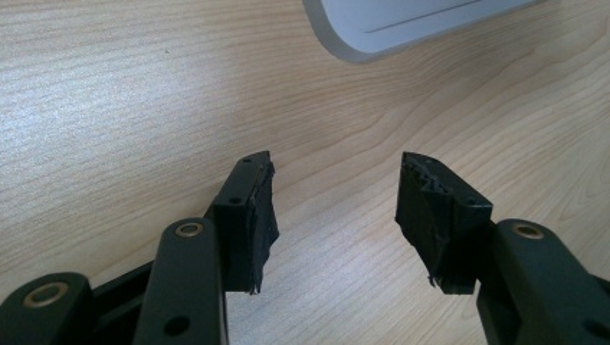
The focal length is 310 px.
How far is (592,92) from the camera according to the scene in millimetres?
266

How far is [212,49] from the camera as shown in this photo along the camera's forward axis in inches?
4.71

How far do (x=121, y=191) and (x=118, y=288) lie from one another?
0.050 metres

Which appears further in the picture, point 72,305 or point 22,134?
point 22,134

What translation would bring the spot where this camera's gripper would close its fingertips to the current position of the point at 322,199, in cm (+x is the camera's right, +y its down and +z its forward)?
(-0.2, 1.0, 3.0)

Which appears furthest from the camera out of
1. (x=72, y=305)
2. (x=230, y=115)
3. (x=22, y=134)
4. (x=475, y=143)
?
(x=475, y=143)

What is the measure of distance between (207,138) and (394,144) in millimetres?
94

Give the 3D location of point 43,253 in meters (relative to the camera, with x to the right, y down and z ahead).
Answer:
(-0.080, 0.025, 0.095)

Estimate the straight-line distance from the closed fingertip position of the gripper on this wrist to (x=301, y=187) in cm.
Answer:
2.8

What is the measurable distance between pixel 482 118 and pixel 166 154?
0.607ft

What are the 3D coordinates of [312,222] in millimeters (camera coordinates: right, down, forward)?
(3, 22, 139)

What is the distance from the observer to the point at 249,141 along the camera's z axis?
0.413 feet

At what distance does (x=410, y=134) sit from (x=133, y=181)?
133 mm

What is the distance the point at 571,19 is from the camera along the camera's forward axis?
25.2 centimetres

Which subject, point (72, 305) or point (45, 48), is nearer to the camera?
point (72, 305)

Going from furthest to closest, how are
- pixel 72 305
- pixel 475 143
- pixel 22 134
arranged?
pixel 475 143
pixel 22 134
pixel 72 305

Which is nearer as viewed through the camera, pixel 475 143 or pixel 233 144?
pixel 233 144

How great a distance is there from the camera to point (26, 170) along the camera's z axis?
93mm

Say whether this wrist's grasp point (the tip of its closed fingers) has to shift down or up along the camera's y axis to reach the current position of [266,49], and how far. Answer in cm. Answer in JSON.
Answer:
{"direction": "up", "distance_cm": 5.3}

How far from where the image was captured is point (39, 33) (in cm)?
9.6

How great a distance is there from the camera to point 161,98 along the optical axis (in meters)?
0.111

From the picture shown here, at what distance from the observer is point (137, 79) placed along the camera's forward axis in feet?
0.353

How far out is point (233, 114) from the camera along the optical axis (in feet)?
0.404

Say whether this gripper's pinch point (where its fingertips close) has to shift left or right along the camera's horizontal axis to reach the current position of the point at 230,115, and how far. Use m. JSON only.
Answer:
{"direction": "left", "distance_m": 0.039}

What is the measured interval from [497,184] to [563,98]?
0.110 meters

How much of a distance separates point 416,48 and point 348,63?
0.159 ft

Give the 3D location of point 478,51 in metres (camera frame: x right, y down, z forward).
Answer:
(0.109, -0.077, 0.196)
